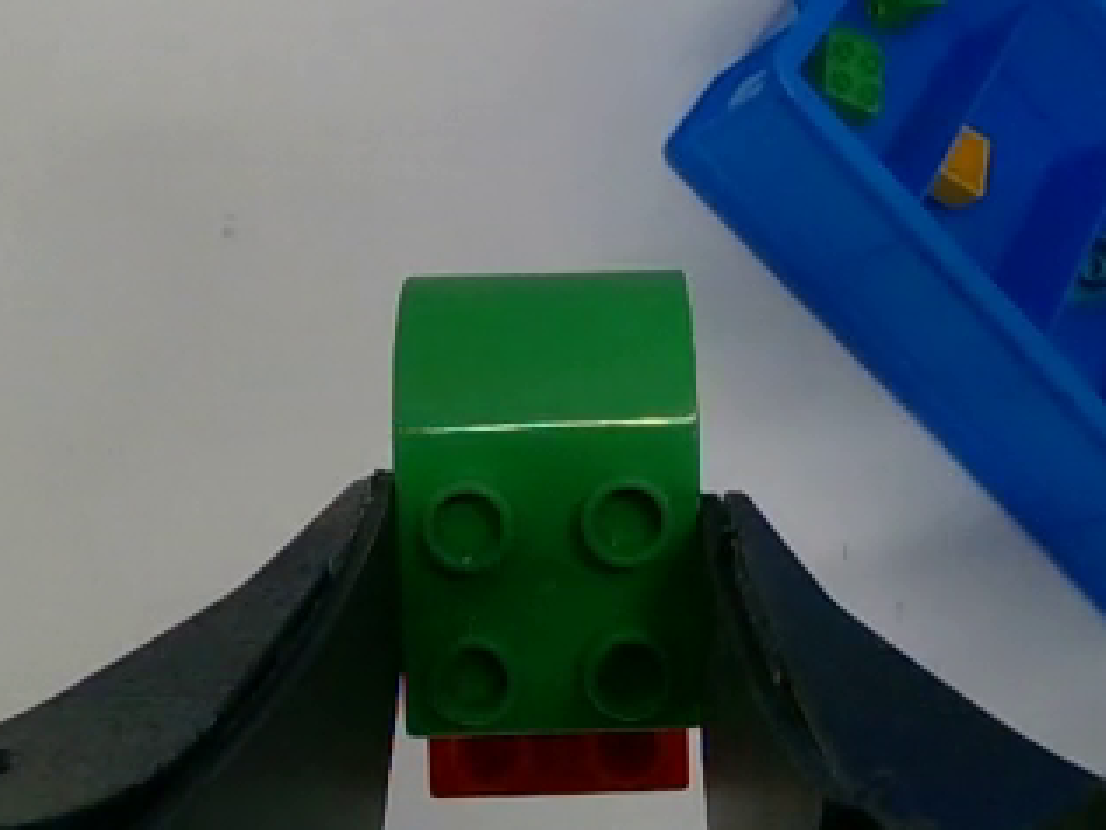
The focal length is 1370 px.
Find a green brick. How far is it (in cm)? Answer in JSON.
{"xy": [547, 390], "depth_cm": 14.1}
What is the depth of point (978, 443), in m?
0.601
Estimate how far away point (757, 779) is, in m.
0.078
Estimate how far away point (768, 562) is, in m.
0.116
